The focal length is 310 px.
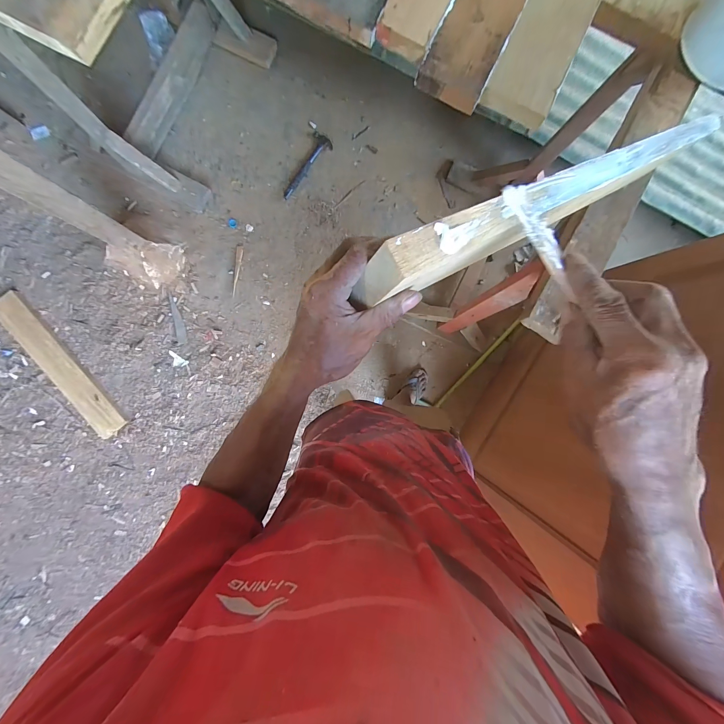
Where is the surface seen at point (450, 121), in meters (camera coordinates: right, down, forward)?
(0.397, -1.074, 1.376)

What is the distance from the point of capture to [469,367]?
139.6 centimetres

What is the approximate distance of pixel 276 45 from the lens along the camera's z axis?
141.6 cm

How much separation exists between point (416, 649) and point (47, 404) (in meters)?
1.706

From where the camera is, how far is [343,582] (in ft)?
0.635

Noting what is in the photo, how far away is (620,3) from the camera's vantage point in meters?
0.556

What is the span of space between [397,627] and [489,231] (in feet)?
0.910

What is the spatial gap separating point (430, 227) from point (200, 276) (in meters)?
1.362

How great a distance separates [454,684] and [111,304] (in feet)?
5.232

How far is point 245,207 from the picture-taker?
138.7 centimetres

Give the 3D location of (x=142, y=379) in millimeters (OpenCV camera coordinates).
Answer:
(-900, 71, 1261)

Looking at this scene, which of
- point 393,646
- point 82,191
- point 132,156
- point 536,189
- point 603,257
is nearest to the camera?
point 393,646

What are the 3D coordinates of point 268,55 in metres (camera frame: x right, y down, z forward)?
(-0.433, -1.413, 1.418)

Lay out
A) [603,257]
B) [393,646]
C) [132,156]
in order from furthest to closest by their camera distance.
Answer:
[132,156], [603,257], [393,646]

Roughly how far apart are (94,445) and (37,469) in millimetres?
236

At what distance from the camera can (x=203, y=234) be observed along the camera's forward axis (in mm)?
1336

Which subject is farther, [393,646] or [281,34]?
[281,34]

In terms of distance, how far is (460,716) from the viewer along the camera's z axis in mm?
133

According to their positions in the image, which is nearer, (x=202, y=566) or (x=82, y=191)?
(x=202, y=566)

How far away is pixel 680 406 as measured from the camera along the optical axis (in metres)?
0.186

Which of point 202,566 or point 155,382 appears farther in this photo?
point 155,382

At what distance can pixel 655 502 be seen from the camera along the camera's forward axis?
20.4 centimetres

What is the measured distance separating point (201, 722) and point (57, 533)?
5.617 feet
